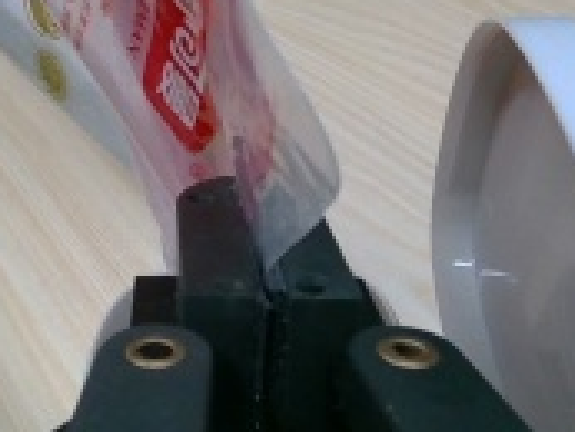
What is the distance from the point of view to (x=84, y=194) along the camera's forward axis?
358 mm

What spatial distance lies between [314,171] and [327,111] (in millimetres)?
294

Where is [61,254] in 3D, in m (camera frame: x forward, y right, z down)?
(0.331, -0.107, 0.018)

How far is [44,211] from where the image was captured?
351 millimetres

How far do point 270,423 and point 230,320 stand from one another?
1.3 centimetres

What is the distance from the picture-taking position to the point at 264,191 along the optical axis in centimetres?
10.2

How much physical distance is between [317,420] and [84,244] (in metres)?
0.269

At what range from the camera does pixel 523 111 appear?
0.461 ft

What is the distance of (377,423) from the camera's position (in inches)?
2.75

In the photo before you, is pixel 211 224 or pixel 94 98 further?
pixel 94 98

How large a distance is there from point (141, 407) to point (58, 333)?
25.2 centimetres

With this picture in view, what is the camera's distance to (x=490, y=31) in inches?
5.12

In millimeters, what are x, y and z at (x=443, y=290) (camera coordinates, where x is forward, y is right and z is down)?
(170, 34, 17)

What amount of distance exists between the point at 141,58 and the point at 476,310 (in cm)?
9.0

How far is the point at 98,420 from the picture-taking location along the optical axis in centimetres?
6.3

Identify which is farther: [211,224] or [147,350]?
[211,224]

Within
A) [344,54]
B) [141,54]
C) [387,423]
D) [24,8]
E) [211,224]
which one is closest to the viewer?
[387,423]

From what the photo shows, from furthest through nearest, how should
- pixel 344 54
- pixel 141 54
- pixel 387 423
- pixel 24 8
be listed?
pixel 344 54 > pixel 24 8 > pixel 141 54 > pixel 387 423

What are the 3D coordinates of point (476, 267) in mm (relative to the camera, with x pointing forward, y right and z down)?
(165, 40, 11)

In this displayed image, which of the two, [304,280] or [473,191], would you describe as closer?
[304,280]

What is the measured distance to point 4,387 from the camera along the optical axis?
0.930ft

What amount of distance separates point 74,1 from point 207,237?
72mm

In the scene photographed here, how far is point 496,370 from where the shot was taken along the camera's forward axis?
0.519 ft
